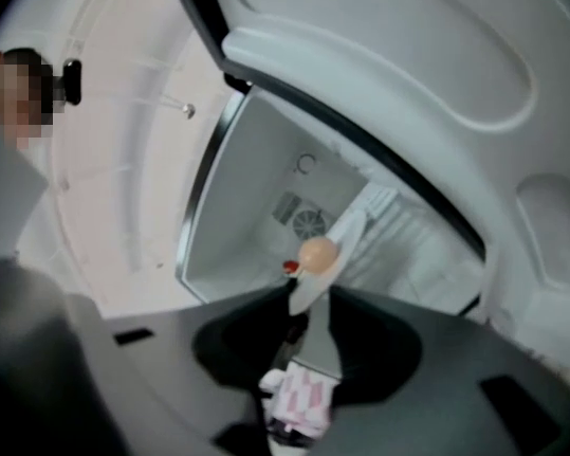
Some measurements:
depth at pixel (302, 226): 15.4 in
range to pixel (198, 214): 8.9 in
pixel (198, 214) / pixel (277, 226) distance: 9.0 in
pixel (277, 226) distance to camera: 16.8 in
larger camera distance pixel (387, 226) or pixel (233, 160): pixel (387, 226)
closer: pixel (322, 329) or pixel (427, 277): pixel (427, 277)
